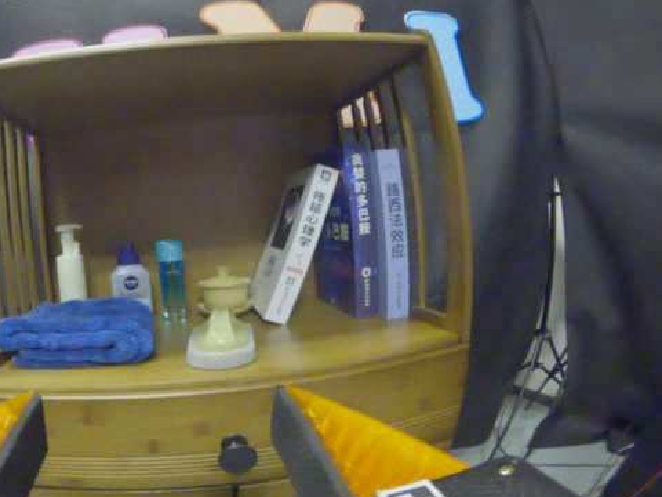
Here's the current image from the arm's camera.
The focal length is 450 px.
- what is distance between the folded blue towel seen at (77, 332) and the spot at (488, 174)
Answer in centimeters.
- Roughly 92.2 centimeters.
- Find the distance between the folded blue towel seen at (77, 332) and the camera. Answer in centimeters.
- I'd estimate 41.4 centimeters.
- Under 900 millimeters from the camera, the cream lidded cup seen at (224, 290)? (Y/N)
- Y
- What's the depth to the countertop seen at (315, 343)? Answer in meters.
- Roughly 0.524 meters from the viewpoint.
